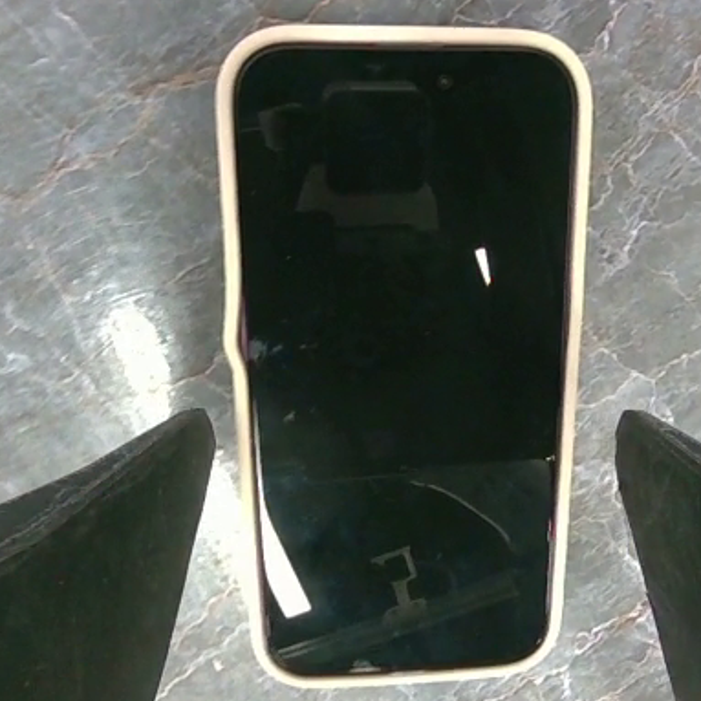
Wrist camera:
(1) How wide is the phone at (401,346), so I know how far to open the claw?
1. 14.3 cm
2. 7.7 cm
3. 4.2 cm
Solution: 2.
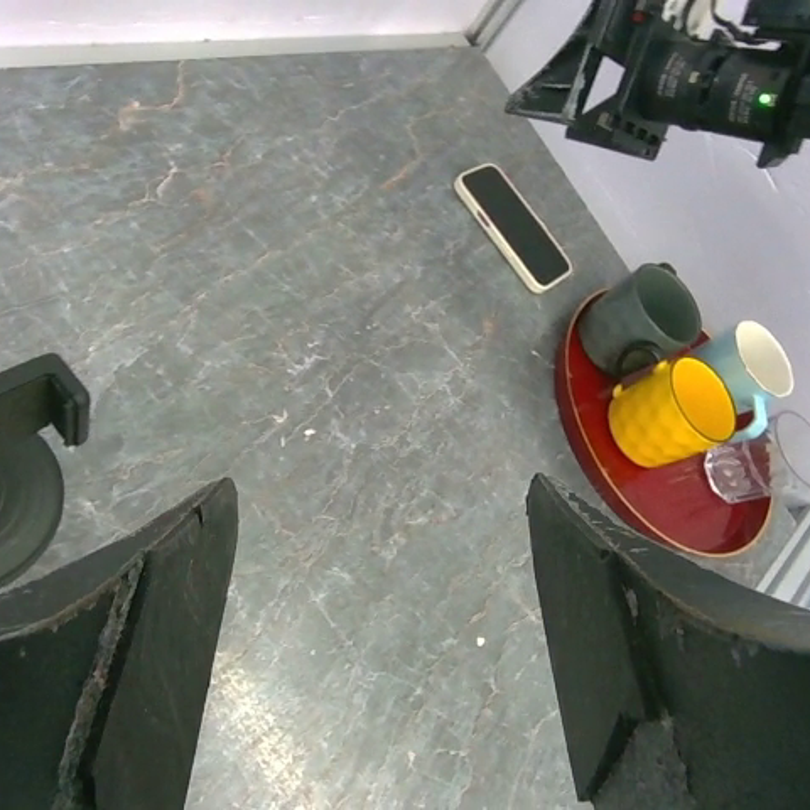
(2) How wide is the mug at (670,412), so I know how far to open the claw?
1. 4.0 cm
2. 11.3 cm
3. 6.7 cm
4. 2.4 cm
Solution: 2.
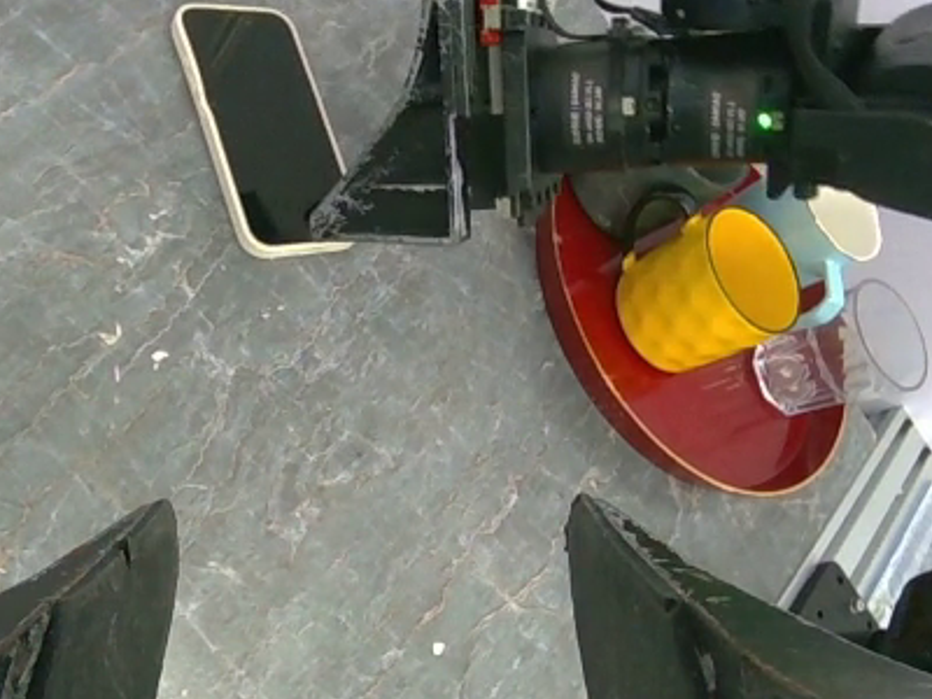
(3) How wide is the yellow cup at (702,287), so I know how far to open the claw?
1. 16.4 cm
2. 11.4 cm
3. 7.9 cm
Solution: 2.
